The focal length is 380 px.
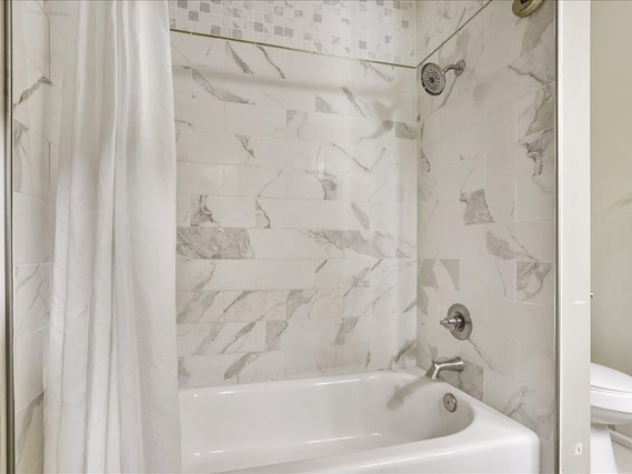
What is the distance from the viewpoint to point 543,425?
43.7 inches

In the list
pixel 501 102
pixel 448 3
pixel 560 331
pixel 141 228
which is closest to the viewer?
pixel 141 228

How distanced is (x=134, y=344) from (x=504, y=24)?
56.8 inches

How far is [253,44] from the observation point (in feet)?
5.19

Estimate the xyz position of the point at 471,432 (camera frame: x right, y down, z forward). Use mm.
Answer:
(444, 559, 1111)

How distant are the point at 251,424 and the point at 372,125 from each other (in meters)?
1.36

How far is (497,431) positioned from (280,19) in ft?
5.57

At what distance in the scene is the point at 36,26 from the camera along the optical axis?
785 mm

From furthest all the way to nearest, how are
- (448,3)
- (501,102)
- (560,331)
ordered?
1. (448,3)
2. (501,102)
3. (560,331)

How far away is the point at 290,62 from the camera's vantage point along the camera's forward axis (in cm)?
163

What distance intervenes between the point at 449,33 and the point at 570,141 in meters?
0.81

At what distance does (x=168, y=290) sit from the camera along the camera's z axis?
71 cm

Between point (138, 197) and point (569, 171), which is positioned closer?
point (138, 197)

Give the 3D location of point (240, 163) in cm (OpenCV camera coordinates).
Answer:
(-31, -30, 156)

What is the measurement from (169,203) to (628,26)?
107cm

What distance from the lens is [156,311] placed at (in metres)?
0.69

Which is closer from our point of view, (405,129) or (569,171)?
(569,171)

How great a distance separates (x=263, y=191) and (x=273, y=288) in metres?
0.40

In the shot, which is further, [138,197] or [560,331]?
[560,331]

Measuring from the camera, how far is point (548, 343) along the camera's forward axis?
1.11m

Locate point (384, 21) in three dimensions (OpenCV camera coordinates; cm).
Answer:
(31, -99, 177)

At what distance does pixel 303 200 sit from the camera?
1.63 m

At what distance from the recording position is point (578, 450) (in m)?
1.03
